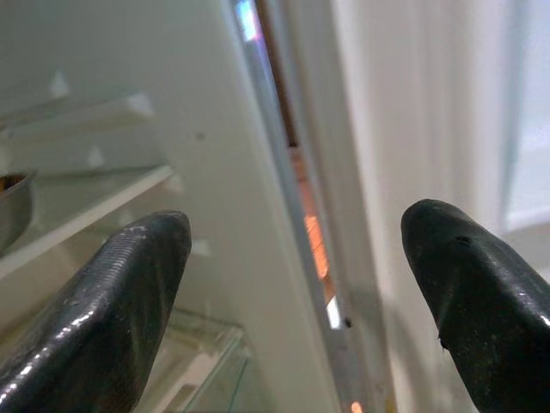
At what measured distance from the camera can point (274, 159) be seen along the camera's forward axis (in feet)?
0.861

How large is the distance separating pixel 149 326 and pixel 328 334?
0.292 meters

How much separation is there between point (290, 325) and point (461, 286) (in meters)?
0.304

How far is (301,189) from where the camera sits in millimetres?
266

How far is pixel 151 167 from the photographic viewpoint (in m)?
0.325

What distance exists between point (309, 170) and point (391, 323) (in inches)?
5.66

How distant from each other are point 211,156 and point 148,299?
8.93 inches

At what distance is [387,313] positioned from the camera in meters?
0.282

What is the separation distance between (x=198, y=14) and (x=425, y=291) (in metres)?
0.224

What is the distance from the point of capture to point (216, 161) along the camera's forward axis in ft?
0.946

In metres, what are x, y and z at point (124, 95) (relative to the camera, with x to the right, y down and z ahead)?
(-0.130, -0.093, 0.298)

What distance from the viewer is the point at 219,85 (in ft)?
0.824

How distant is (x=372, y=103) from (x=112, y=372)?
189 millimetres

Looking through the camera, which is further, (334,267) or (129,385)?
(334,267)

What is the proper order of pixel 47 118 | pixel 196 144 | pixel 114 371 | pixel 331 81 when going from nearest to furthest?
pixel 114 371 → pixel 331 81 → pixel 196 144 → pixel 47 118

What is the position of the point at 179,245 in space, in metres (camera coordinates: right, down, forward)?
(-0.025, 0.011, 0.090)

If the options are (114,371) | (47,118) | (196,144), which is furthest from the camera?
(47,118)

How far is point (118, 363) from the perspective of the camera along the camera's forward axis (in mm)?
61

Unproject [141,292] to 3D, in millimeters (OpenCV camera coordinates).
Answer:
(-26, 17, 67)

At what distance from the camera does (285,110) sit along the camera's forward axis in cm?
23.9

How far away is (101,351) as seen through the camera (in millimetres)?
56

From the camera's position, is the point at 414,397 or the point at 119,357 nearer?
the point at 119,357

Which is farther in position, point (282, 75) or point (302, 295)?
point (302, 295)
